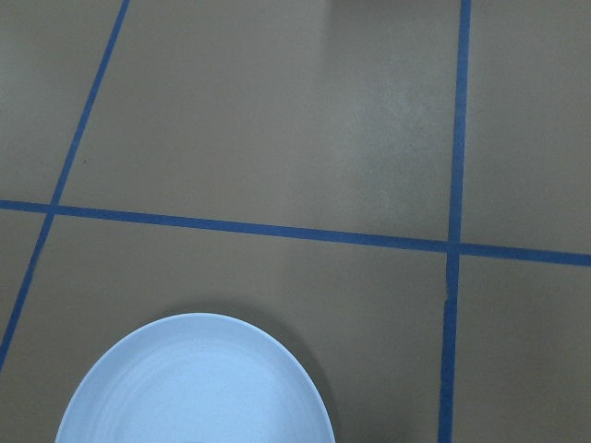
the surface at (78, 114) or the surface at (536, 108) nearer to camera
the surface at (536, 108)
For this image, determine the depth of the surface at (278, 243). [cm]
39.2 centimeters
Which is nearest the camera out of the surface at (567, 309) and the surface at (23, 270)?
the surface at (567, 309)
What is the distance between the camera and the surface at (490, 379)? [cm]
32.9 centimeters
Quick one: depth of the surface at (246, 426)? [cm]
34.6 centimeters
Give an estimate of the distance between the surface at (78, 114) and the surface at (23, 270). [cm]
18.0 centimeters
